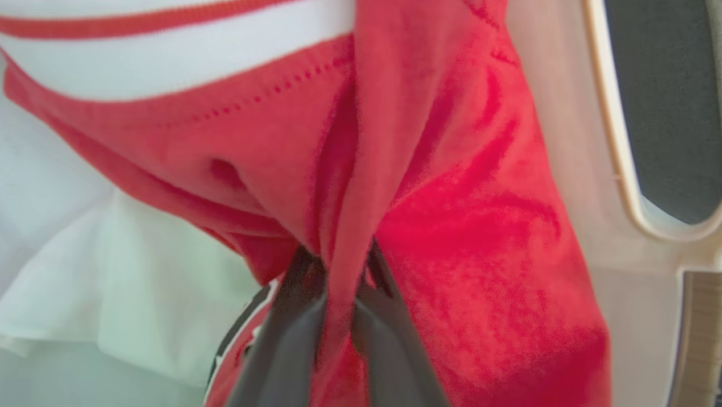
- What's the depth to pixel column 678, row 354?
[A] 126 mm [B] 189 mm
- A
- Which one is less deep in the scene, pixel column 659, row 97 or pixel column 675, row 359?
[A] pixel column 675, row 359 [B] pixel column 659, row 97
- A
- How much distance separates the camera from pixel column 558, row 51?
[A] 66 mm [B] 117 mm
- B
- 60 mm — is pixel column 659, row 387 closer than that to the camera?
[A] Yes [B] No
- B
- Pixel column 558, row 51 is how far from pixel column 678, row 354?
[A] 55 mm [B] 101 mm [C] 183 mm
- B
